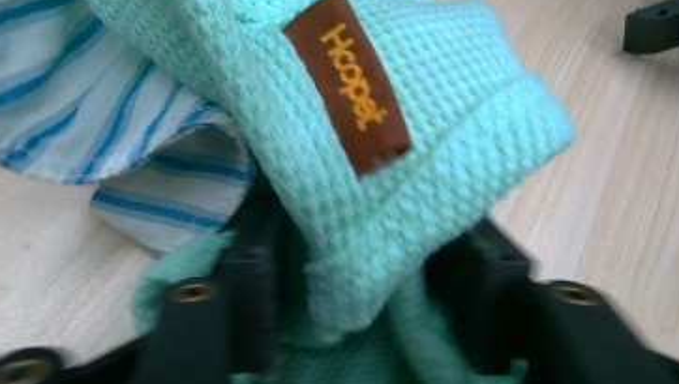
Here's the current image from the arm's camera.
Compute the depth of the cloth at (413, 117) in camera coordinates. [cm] 7.3 centimeters
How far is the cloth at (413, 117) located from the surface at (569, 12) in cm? 17.7 centimeters
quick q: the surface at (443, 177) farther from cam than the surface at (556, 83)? no
